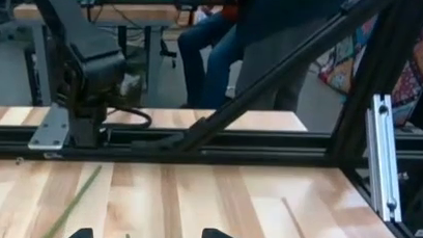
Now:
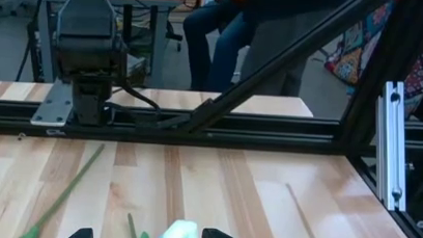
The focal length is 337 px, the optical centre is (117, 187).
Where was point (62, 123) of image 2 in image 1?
[59, 146]
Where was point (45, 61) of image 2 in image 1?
[42, 84]
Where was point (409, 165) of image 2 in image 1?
[402, 175]
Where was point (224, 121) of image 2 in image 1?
[219, 138]
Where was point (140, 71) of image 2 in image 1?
[136, 89]
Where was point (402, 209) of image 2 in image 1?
[398, 219]
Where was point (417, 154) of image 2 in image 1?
[411, 163]
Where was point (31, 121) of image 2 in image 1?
[29, 145]
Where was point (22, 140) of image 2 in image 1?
[20, 165]
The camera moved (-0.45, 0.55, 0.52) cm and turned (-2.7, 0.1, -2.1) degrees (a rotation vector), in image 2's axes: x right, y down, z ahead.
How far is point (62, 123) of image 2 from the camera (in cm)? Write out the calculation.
Same point in image 1: (59, 146)
Lens distortion: small
With the camera's turn undone = (59, 146) rotated by (2.7, -0.1, 2.1) degrees = (60, 128)
Disparity in y = 128 − 123 = 5 px, too small to triangulate
Estimated depth ≈ 47.4 cm
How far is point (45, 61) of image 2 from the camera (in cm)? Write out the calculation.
Same point in image 1: (42, 84)
Lens distortion: small
With the camera's turn undone = (42, 84) rotated by (2.7, -0.1, 2.1) degrees = (44, 64)
Disparity in y = 64 − 61 = 3 px, too small to triangulate
Estimated depth ≈ 180.0 cm
